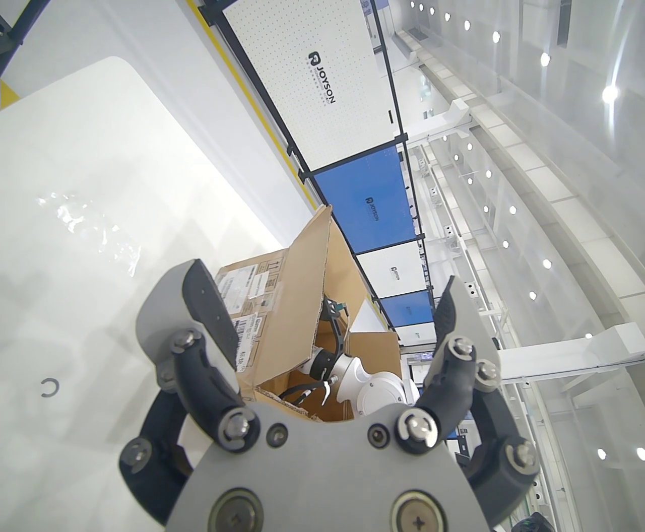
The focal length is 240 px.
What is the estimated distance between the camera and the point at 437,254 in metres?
6.693

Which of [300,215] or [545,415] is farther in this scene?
[545,415]

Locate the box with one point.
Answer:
(303, 283)

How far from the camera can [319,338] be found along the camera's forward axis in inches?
24.36

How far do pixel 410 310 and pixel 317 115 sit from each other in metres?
3.932

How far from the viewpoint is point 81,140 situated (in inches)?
11.44

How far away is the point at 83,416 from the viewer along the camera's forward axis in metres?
0.238

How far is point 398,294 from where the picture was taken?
175.47 inches

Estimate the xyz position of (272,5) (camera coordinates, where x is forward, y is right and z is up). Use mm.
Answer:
(1599, -416, 1870)

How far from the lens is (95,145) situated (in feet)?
1.006

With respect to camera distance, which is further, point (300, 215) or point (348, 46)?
point (300, 215)

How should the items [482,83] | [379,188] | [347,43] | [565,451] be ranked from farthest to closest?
[482,83] > [565,451] > [379,188] > [347,43]

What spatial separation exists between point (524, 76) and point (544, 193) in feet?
8.502

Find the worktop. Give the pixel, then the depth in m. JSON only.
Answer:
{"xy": [75, 151], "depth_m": 0.283}

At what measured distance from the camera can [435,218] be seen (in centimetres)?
681.1

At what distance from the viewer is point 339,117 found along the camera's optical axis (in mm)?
2193

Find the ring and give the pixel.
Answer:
(51, 388)

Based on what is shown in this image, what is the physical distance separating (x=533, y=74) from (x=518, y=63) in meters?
0.503

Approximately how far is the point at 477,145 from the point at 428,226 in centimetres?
253.5

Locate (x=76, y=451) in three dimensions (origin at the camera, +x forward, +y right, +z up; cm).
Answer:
(22.4, -26.5, -19.3)
